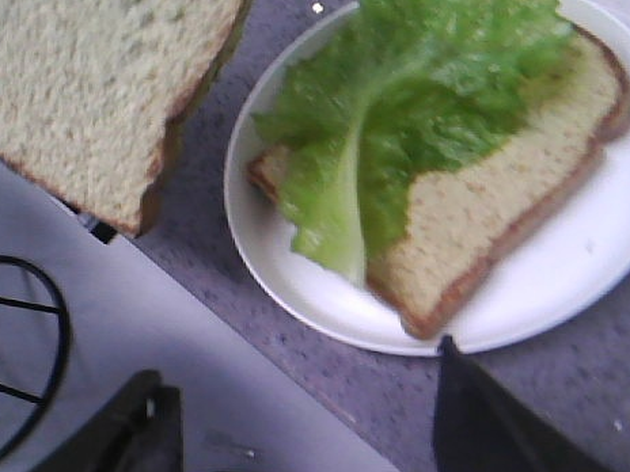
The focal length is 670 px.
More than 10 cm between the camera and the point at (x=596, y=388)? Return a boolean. True
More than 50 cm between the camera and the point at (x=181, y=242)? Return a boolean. False
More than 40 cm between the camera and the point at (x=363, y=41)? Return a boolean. False
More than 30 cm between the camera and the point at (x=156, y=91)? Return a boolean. False
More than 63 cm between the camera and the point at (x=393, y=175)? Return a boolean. False
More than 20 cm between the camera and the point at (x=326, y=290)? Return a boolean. True
